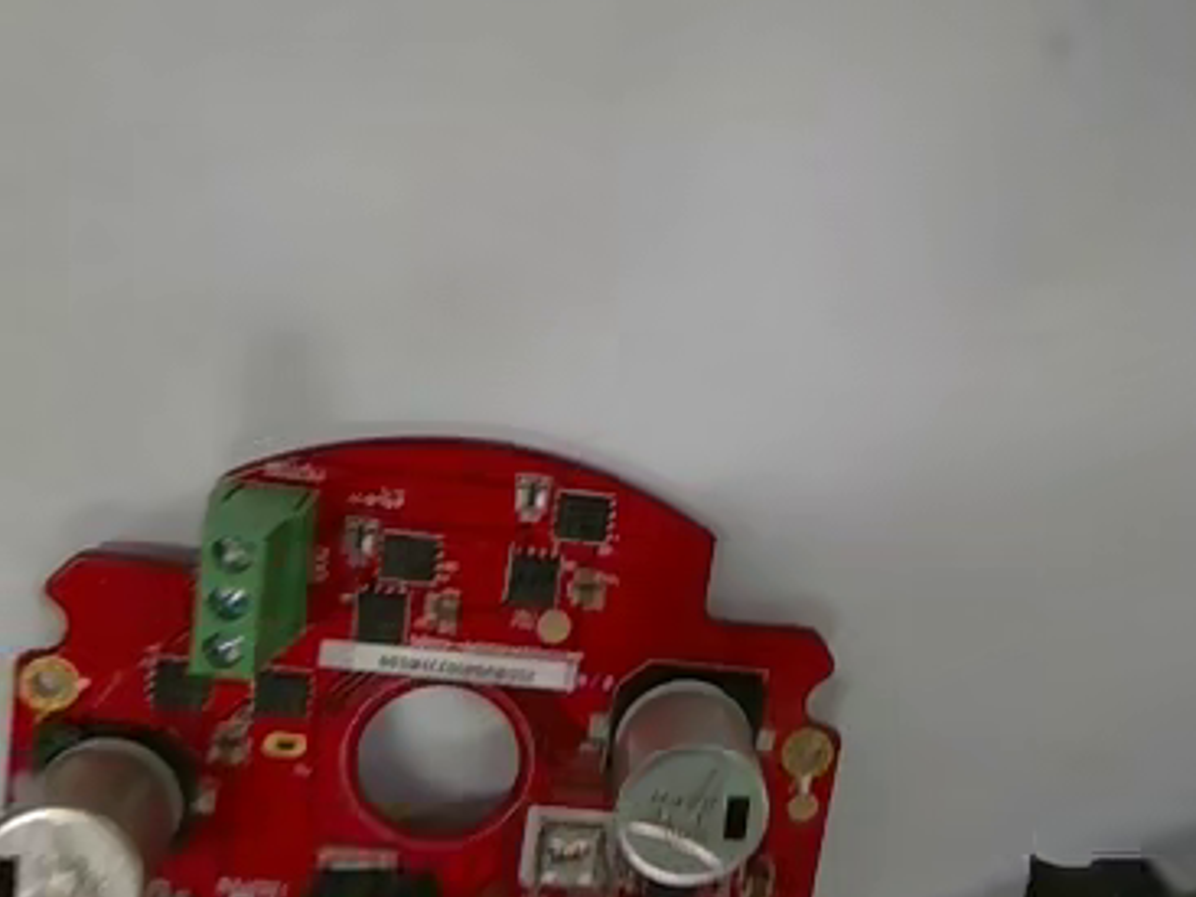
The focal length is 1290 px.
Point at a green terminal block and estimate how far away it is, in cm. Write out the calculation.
Position in the image: (255, 562)
Endpoints: (243, 680), (263, 482)
Size in pixels = √((263 − 243)² + (680 − 482)²) = 199 px
Real size ≈ 1.9 cm
Depth = focal length × real size ÷ size in pixels = 1290 × 1.9 ÷ 199 = 12.3 cm
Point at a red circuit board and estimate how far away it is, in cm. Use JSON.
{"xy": [262, 807], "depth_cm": 13.9}
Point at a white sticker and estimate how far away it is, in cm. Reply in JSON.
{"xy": [399, 663], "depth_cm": 13.8}
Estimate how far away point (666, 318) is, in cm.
13.6
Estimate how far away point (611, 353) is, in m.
0.136
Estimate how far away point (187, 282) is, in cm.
12.9
